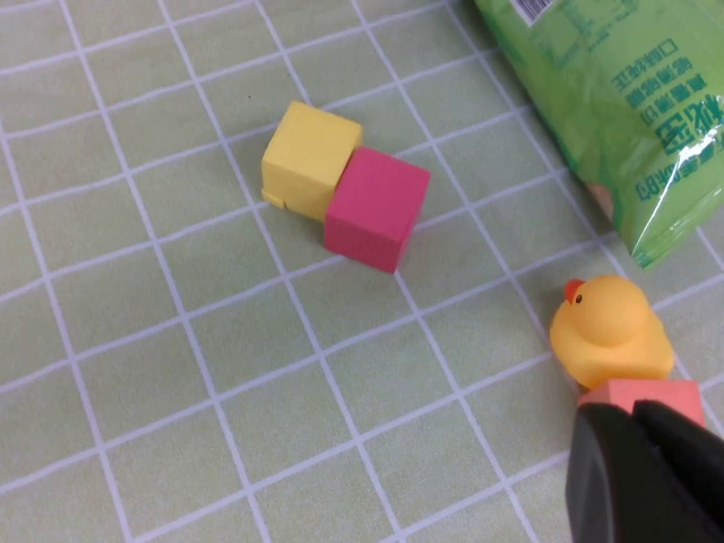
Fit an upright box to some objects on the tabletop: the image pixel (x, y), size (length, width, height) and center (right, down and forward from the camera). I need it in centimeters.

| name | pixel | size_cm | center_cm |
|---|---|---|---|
| yellow rubber duck | [605, 328] | [5.0, 3.6, 4.5] | [10.6, 3.1, 29.4] |
| yellow block | [303, 163] | [3.8, 3.6, 3.8] | [-2.3, -4.9, 32.7] |

